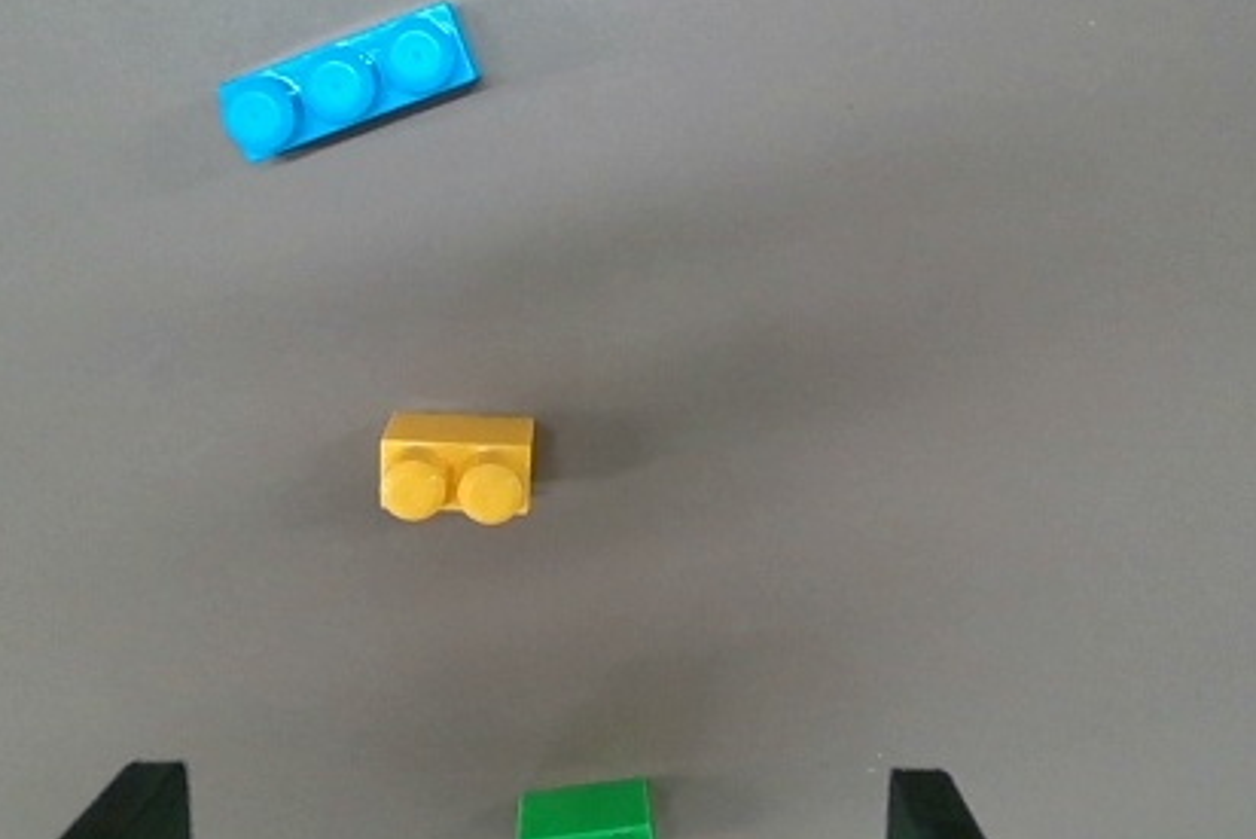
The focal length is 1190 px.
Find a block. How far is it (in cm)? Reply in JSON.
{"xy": [361, 80], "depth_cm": 43.7}
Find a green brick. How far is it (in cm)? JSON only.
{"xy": [586, 837], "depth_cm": 54.1}
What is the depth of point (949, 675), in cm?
57.4
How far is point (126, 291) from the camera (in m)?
0.502
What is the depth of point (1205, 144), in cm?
51.1
